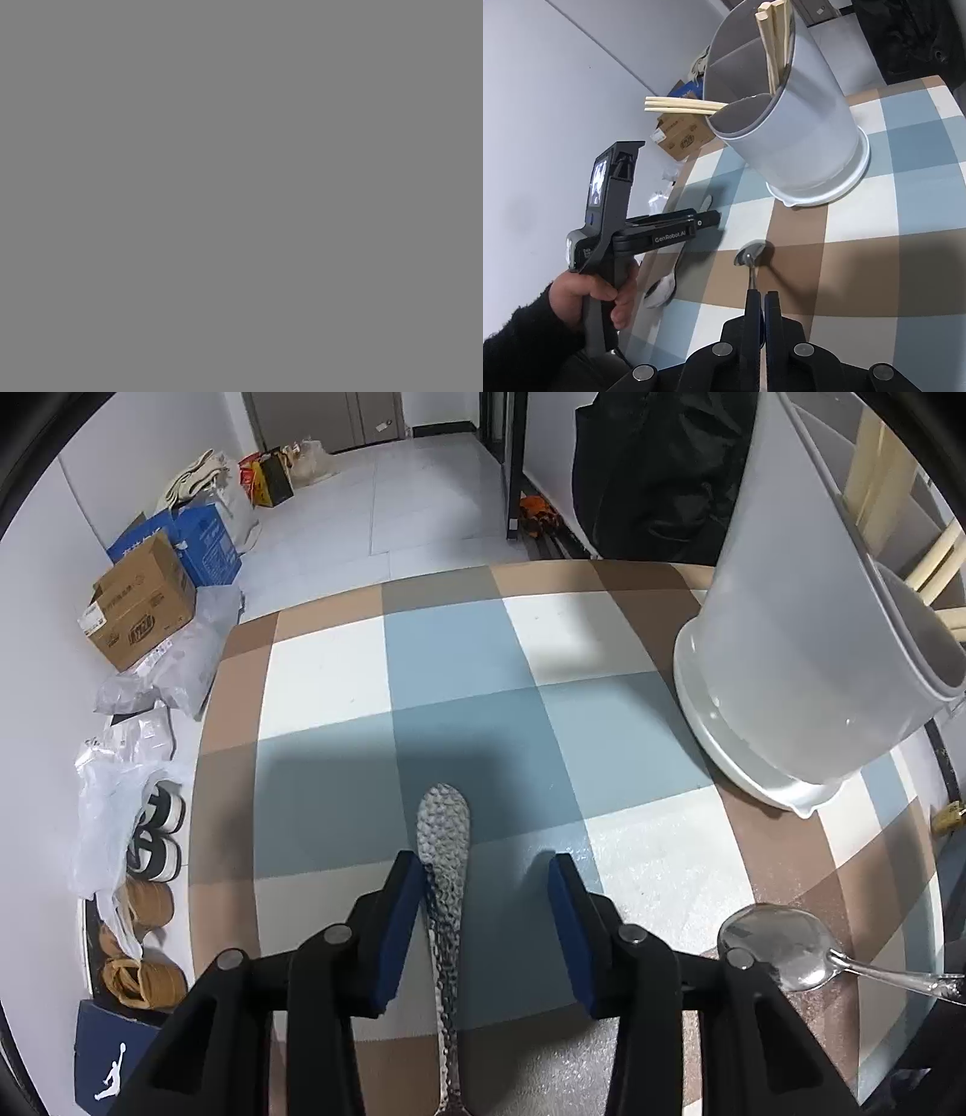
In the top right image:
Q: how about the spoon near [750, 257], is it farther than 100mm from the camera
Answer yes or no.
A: yes
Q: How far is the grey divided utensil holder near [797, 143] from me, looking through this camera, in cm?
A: about 17.6cm
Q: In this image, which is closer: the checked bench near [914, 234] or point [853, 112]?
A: the checked bench near [914, 234]
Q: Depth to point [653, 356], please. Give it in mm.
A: about 245mm
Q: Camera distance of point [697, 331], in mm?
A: about 226mm
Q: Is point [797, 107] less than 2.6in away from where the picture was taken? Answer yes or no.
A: no
